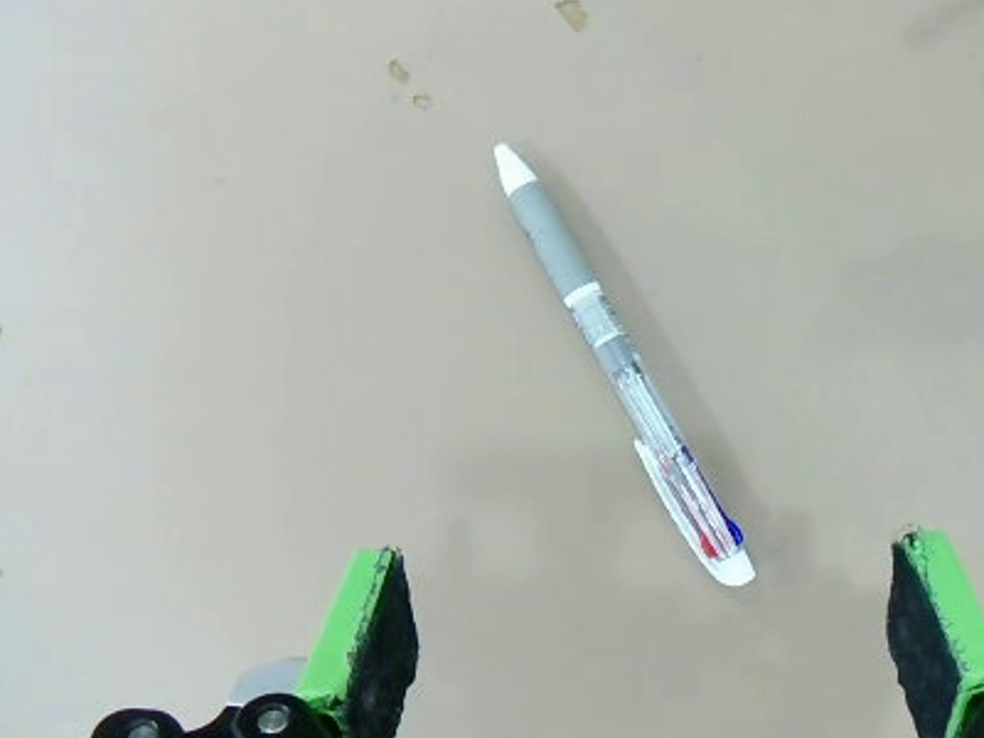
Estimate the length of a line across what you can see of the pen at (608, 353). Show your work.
True span ≈ 14.1 cm
Edge pixels: (494, 149), (739, 584)
Span in the image = √((739 - 494)² + (584 - 149)²) = 499 px
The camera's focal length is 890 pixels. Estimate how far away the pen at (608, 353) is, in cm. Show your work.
Depth = focal length · true span / span in the image = 890 · 14.1 / 499 = 25.1 cm
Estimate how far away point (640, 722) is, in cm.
23.9
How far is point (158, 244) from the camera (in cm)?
27.7
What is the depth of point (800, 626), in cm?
23.6
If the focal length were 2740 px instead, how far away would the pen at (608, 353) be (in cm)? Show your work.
Depth = focal length · true span / span in the image = 2740 · 14.1 / 499 = 77.4 cm
